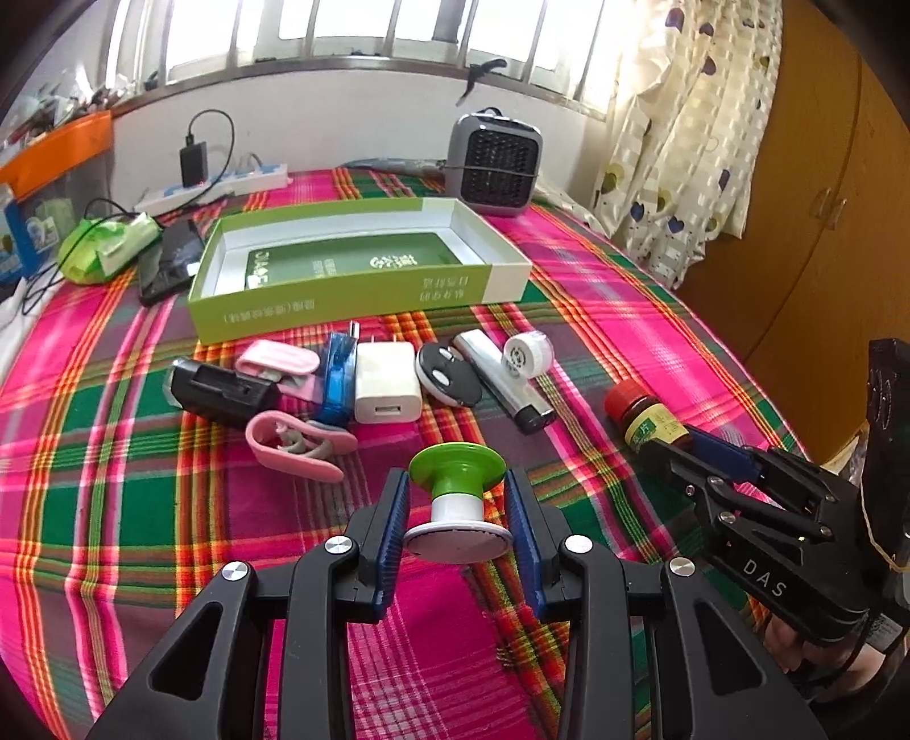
<question>Depth-wise, which is further back, the green-topped white spool or the power strip?</question>
<answer>the power strip</answer>
<question>Depth-wise, which is further back, the grey heater or the tape roll?</question>
<answer>the grey heater</answer>
<question>Depth-wise, which is further back, the open green box or the black round remote?</question>
<answer>the open green box</answer>
<question>Depth-wise, which is further back, the white lighter or the white charger?</question>
<answer>the white lighter</answer>
<question>Depth-wise, which is further back, the brown bottle or the black block?</question>
<answer>the brown bottle</answer>
<question>Give me the width of the tape roll, please. [centimetres]</question>
<answer>approx. 3.0 centimeters</answer>
<question>Estimate, in the real 3D scene, the distance from the black block @ (221, 394) to the brown bottle @ (646, 418). [centimetres]</question>
<answer>approx. 21.9 centimeters</answer>
